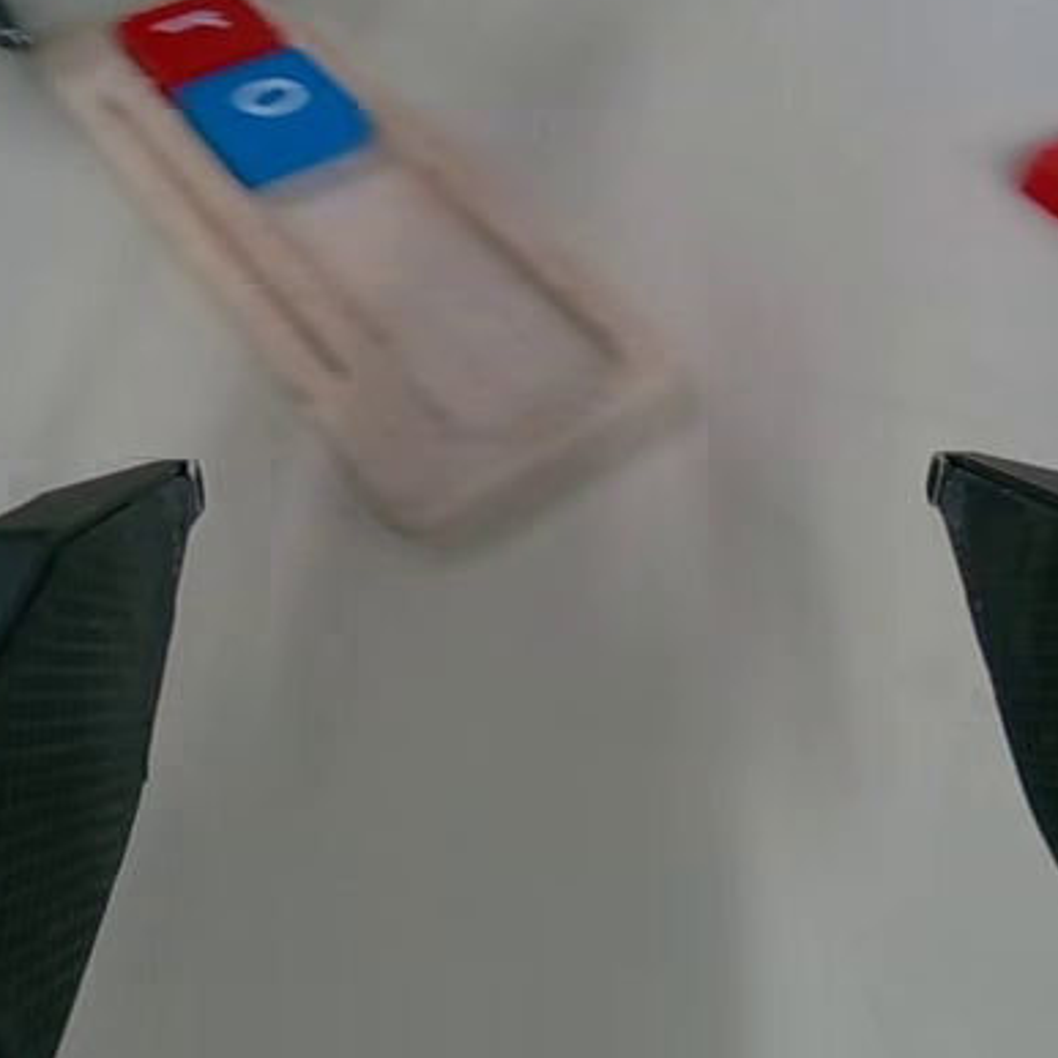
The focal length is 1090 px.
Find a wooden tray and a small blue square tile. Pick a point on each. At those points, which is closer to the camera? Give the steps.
Wooden tray: pixel (452, 348), depth ≈ 20.7 cm
Small blue square tile: pixel (274, 113), depth ≈ 24.2 cm
Compare the depths: 20.7 < 24.2
Closer: wooden tray
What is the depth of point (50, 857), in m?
0.07
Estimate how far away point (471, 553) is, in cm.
18.2
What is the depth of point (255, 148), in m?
0.24
